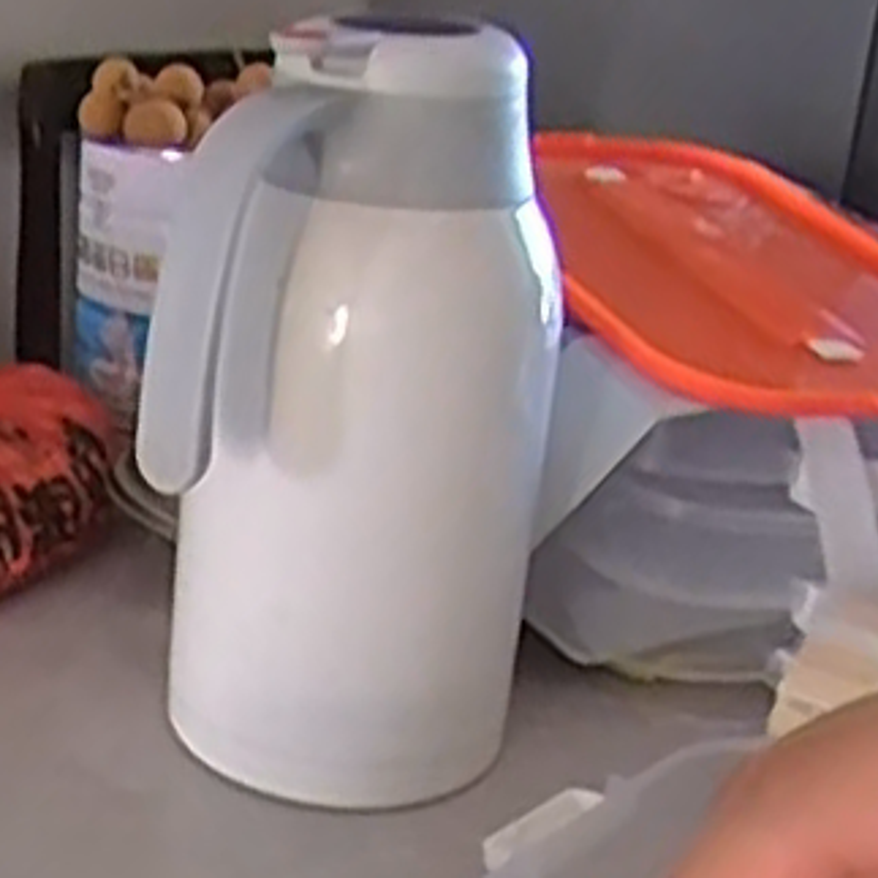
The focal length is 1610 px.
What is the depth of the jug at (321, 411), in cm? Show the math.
Endpoints: (386, 27), (291, 804)
Physical size ~ 26.7 cm
Size in the image = sqrt((386 - 291)**2 + (804 - 27)**2) = 783 px
Distance = focal length * physical size / size in the image = 1610 * 26.7 / 783 = 54.9 cm
